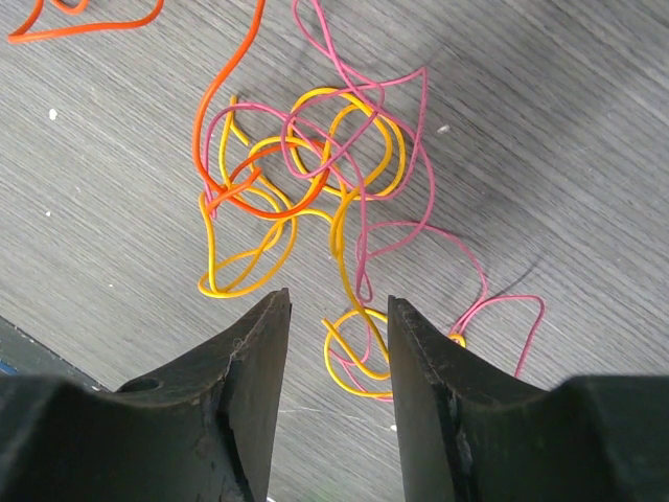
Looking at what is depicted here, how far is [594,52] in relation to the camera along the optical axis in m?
0.126

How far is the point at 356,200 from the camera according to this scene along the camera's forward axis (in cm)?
17.7

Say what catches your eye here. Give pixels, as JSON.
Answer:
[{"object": "tangled cables", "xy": [318, 172]}]

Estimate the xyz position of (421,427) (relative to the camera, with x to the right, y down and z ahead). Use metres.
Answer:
(0.016, 0.032, 0.081)

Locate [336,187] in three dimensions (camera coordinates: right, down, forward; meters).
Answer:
(0.001, -0.025, 0.177)

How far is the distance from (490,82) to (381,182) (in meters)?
0.051

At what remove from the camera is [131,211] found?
0.223 m

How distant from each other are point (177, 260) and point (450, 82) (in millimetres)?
157

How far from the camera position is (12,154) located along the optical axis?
0.756ft

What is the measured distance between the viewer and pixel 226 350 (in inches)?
3.70

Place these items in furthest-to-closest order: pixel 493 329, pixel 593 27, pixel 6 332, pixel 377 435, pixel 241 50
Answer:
1. pixel 6 332
2. pixel 377 435
3. pixel 493 329
4. pixel 241 50
5. pixel 593 27

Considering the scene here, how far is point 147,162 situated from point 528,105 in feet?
0.516

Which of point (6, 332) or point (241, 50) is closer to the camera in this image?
point (241, 50)

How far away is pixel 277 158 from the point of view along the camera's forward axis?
17.9 cm

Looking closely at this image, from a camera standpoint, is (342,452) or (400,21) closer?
(400,21)

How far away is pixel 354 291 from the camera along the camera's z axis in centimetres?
20.0

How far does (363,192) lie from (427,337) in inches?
3.17

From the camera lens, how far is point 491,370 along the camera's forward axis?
0.084 m
